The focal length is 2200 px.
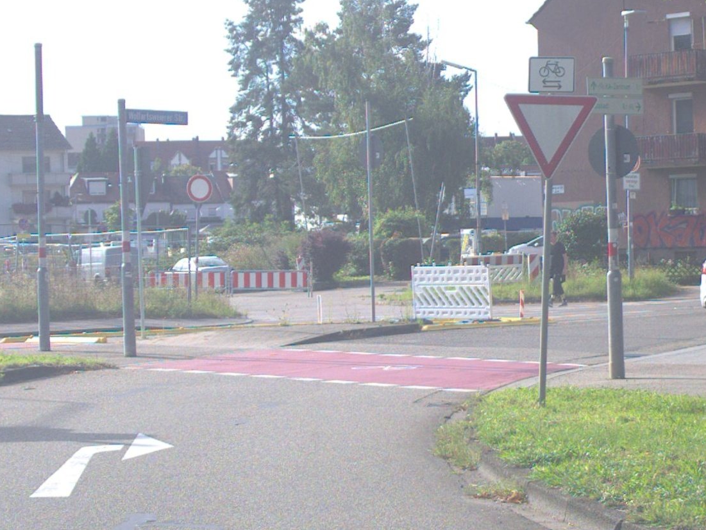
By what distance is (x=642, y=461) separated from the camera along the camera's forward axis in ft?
46.2

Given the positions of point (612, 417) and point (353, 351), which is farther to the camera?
point (353, 351)

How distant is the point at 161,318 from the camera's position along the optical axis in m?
37.4

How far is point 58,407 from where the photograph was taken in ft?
70.6

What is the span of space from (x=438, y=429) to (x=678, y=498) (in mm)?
6660

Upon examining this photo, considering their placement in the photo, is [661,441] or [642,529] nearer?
[642,529]

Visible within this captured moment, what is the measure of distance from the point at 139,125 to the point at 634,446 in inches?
674

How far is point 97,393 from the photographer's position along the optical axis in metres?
23.2

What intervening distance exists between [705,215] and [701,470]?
62937 millimetres

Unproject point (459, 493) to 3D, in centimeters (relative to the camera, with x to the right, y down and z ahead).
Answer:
(67, 143, 1384)

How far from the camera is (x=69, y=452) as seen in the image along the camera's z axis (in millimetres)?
17004

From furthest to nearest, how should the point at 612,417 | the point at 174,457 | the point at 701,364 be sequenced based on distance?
1. the point at 701,364
2. the point at 612,417
3. the point at 174,457

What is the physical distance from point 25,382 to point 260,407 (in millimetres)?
5194

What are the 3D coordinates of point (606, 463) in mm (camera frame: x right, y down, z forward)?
(1632, 1271, 14135)

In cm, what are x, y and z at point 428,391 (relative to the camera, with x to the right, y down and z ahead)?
(79, 131, 2305)

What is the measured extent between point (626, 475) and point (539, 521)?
1145 mm

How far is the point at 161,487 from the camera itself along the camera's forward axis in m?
14.2

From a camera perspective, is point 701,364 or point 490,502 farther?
point 701,364

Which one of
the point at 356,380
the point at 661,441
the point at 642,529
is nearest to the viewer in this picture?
the point at 642,529

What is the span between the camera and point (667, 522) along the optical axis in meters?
10.9

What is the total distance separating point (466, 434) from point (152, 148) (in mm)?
20990

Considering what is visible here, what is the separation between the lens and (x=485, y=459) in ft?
50.5

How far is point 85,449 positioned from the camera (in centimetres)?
1695
